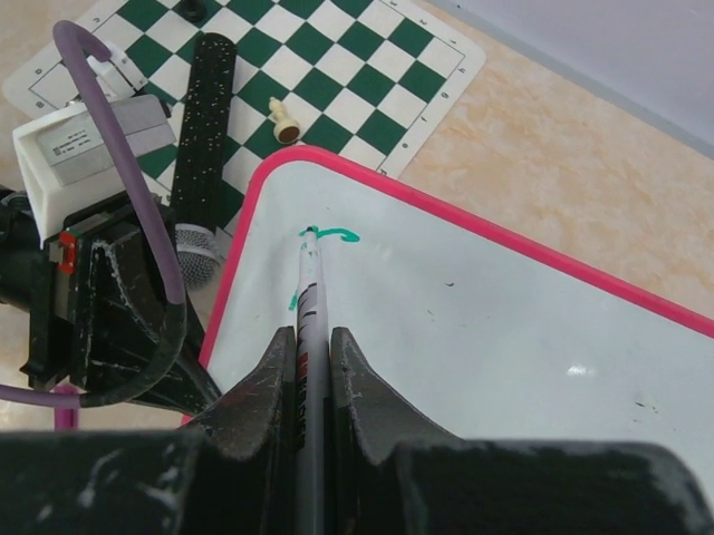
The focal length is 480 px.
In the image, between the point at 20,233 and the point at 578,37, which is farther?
the point at 578,37

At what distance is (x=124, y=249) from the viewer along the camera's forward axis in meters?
0.219

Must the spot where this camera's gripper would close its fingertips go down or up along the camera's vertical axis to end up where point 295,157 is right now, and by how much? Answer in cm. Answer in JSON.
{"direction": "up", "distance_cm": 6.8}

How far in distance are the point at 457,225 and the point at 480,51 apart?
372mm

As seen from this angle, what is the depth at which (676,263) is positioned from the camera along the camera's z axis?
1.533 feet

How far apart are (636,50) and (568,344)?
39.8 cm

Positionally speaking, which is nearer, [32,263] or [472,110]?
[32,263]

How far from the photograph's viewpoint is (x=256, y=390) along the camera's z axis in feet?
0.290

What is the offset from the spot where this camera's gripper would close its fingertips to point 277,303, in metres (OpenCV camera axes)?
(-0.028, -0.004, 0.088)

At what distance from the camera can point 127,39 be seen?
1.461ft

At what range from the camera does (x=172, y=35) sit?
454 mm

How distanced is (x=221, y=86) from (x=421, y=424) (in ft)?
1.348

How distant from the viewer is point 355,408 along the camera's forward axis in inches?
3.23

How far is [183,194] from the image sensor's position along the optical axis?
375 millimetres

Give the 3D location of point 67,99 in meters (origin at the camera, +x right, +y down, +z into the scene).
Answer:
(-0.261, -0.151, 0.419)

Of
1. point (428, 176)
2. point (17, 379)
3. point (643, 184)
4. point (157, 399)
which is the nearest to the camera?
point (157, 399)

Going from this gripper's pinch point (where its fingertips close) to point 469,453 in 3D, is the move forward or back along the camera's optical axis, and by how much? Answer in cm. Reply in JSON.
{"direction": "back", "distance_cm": 11.5}

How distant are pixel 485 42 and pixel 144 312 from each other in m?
0.446

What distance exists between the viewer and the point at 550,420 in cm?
23.4

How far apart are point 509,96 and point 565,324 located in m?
0.349

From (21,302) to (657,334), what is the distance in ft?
0.974

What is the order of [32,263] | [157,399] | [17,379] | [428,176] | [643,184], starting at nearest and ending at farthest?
1. [32,263]
2. [157,399]
3. [17,379]
4. [428,176]
5. [643,184]

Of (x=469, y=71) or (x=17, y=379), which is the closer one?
(x=17, y=379)

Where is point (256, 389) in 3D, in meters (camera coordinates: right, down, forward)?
(-0.019, 0.023, 0.089)

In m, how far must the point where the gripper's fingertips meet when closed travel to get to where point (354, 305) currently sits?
0.080

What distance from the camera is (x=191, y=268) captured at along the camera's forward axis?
1.148ft

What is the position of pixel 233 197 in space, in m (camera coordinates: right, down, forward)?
(-0.108, -0.061, 0.417)
